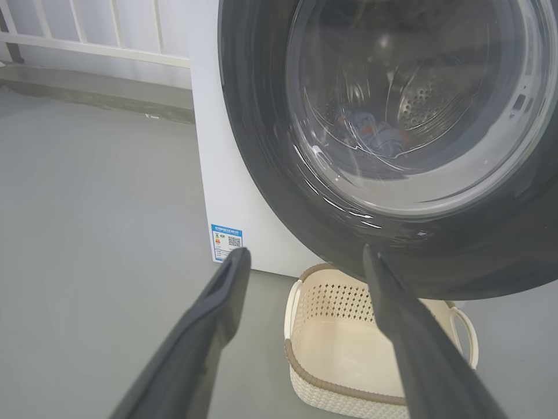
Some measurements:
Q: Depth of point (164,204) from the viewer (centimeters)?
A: 80.8 cm
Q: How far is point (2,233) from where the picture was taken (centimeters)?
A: 68.8 cm
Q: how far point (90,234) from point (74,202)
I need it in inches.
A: 5.7 in
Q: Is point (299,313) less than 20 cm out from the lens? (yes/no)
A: No
